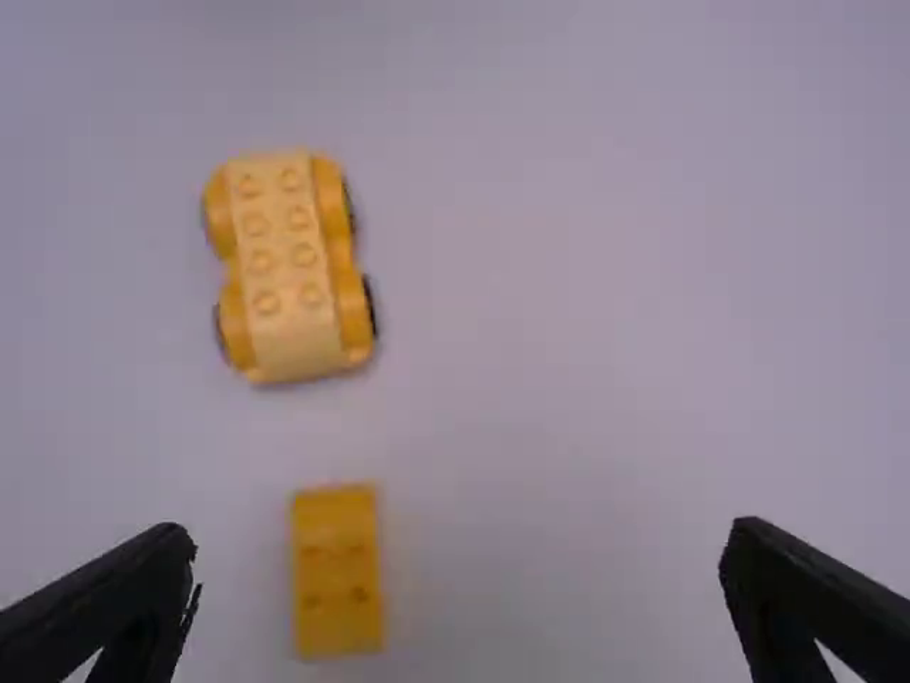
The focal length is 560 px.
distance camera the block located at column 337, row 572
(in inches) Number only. 8.2
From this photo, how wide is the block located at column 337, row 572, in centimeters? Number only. 3.2
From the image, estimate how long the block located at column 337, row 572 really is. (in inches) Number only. 2.4
